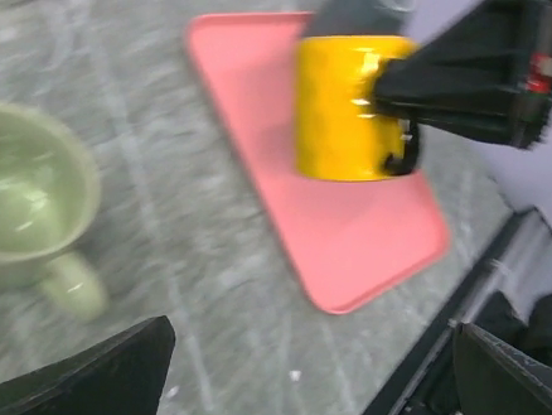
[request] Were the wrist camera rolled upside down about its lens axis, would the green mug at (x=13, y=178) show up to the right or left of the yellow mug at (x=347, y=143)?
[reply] right
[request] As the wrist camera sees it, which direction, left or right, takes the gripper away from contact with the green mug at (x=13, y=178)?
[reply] right
